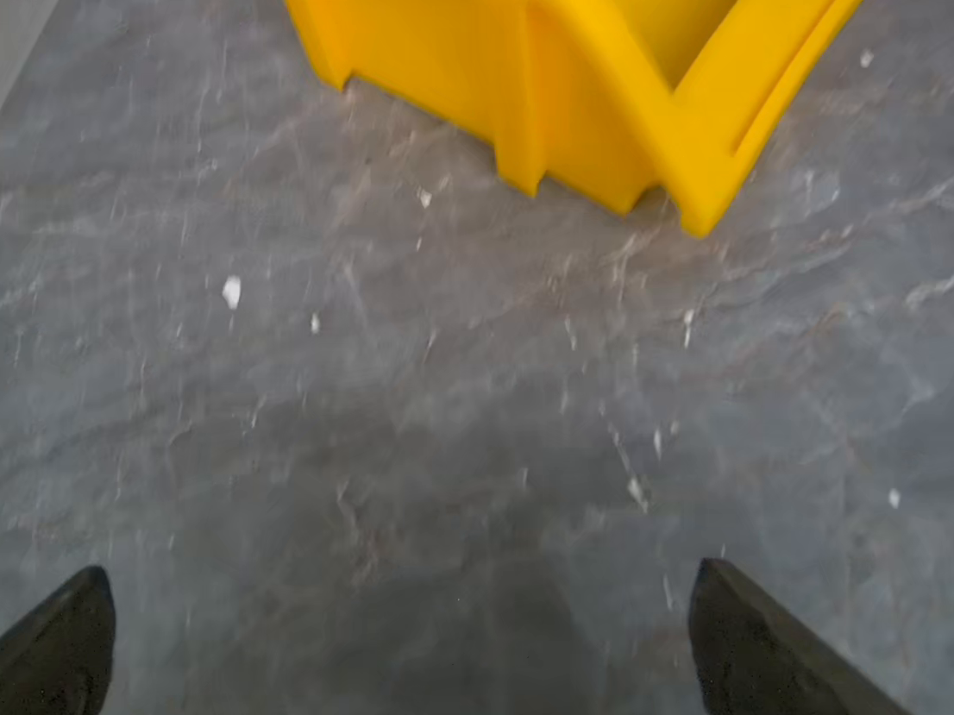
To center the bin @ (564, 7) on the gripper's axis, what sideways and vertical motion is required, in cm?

The gripper should go 3.3 cm to the right and 8.3 cm up.

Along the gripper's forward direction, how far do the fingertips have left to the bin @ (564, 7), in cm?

About 6.8 cm, forward only.

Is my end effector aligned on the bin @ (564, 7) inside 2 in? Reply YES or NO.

NO

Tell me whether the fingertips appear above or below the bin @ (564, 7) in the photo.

In the photo, the fingertips are below the bin @ (564, 7).

